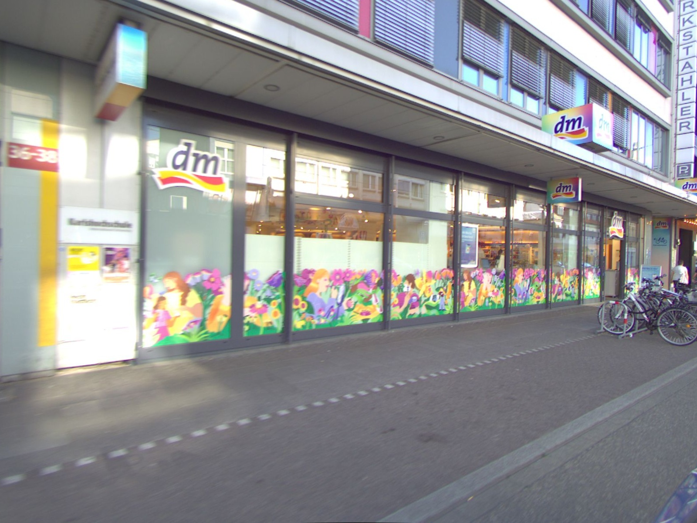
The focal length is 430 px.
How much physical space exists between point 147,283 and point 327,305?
2.83 meters

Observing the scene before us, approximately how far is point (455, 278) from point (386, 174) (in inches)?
113

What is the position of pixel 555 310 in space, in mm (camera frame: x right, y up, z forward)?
(5491, -1260, 11363)

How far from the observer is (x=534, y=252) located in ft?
61.7

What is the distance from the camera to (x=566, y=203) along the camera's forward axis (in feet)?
41.0

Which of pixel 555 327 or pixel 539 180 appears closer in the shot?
pixel 555 327

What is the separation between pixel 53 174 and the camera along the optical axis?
480cm

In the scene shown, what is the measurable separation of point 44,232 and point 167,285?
1.43m

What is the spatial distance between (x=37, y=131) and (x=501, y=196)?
10.3 meters

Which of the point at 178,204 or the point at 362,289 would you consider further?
the point at 362,289

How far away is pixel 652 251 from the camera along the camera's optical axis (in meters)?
20.2

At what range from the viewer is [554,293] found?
39.4 ft

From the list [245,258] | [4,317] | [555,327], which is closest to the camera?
[4,317]

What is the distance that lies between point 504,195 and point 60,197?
33.3 feet

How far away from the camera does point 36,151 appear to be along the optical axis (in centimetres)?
471

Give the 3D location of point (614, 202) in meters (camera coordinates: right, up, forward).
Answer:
(8.99, 1.89, 14.37)

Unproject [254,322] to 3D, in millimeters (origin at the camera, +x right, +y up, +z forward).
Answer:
(-1374, -858, 6380)

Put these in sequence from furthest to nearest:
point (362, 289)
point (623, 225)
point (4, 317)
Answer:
1. point (623, 225)
2. point (362, 289)
3. point (4, 317)

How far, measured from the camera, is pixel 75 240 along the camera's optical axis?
4991 mm

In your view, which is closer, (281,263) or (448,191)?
(281,263)

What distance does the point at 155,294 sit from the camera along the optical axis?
218 inches

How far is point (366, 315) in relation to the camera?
25.4ft

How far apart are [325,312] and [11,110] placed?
15.4ft
